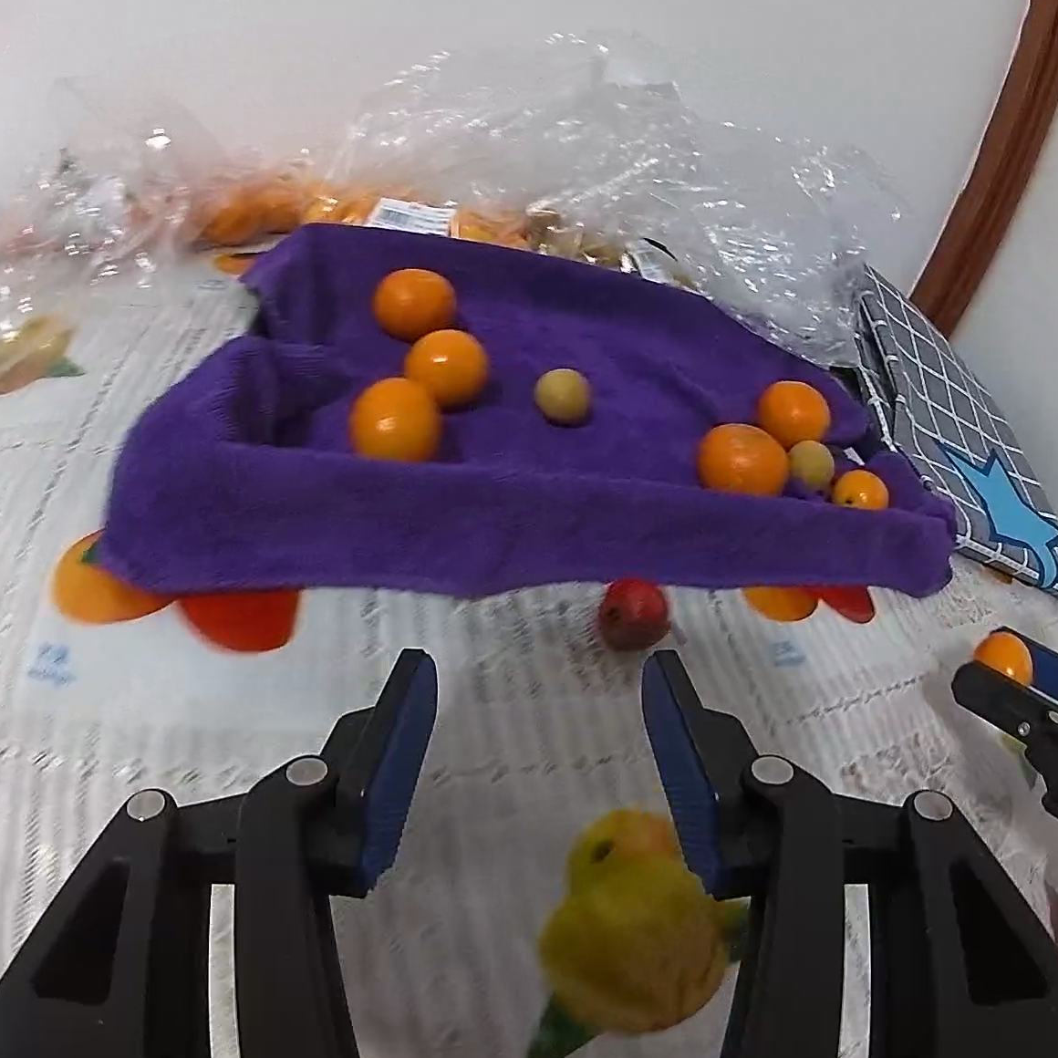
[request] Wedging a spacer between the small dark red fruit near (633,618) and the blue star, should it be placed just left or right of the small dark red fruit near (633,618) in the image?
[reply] Right
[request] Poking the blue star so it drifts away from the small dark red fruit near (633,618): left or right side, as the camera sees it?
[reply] Left
